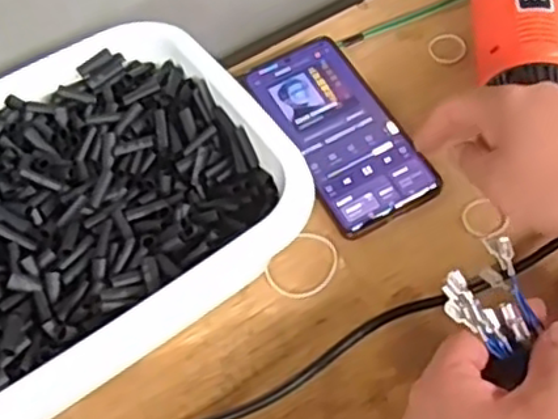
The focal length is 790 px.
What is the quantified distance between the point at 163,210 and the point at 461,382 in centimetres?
19.6

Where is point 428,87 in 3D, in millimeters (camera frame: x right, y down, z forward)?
(112, -92, 582)

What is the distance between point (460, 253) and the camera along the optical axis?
503mm

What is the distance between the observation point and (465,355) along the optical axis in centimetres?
39.6

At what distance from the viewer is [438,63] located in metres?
0.593

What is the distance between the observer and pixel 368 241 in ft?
1.686

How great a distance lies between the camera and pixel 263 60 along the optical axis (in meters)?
0.602

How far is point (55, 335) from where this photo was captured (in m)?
0.421

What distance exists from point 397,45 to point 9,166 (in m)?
0.295

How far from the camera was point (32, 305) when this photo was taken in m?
0.440

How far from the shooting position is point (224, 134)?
494mm

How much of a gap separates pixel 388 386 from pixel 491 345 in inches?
3.22

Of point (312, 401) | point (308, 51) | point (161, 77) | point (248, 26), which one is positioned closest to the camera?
point (312, 401)

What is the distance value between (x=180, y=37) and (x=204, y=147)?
0.286 ft

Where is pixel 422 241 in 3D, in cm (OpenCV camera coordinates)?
(9.3, 2.0, 51.1)

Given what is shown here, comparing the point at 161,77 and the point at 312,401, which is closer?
the point at 312,401

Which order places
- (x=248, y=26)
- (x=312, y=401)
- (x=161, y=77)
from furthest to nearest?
(x=248, y=26)
(x=161, y=77)
(x=312, y=401)

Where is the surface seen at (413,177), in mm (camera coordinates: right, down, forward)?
(91, -22, 529)

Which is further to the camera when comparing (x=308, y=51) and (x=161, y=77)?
(x=308, y=51)

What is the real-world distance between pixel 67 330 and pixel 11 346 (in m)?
0.027

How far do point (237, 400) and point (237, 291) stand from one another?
69 millimetres

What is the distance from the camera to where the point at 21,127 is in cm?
51.2
